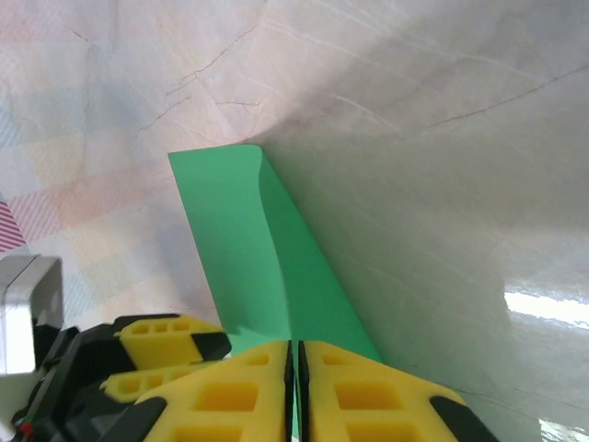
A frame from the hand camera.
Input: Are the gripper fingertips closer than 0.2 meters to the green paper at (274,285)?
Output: yes
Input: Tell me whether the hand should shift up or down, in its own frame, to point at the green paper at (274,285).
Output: down
